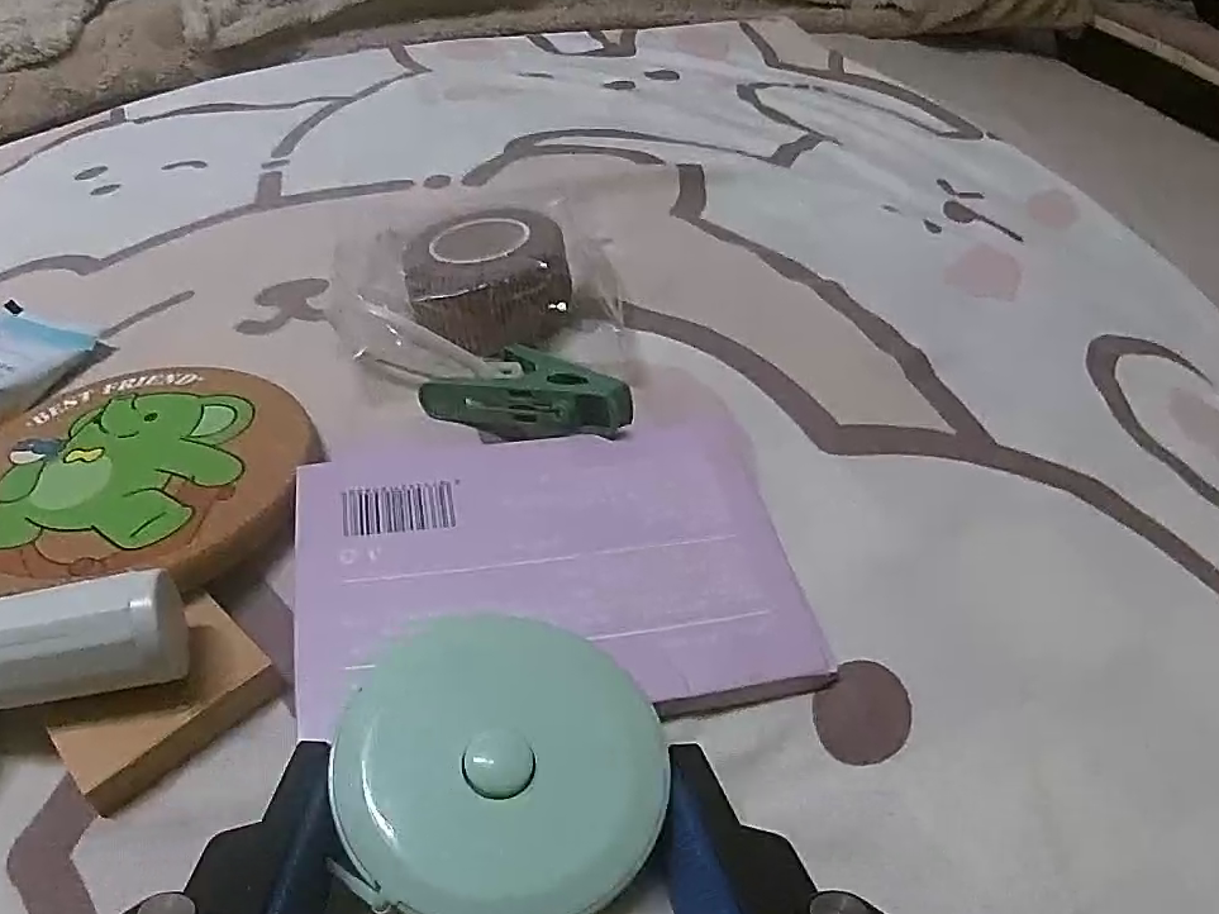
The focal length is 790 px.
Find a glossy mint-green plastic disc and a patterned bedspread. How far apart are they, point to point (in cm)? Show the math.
Glossy mint-green plastic disc: pixel (496, 760), depth ≈ 10.6 cm
Patterned bedspread: pixel (1115, 714), depth ≈ 11.7 cm
Gap in the image plane ≈ 12.1 cm
Depth gap = 11.7 - 10.6 = 1.1 cm
Distance = √(gap in the image plane² + depth gap²) = √(12.1² + 1.1²) = 12.1 cm
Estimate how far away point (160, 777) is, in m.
0.122
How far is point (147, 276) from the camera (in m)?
0.254
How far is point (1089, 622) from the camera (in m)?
0.133
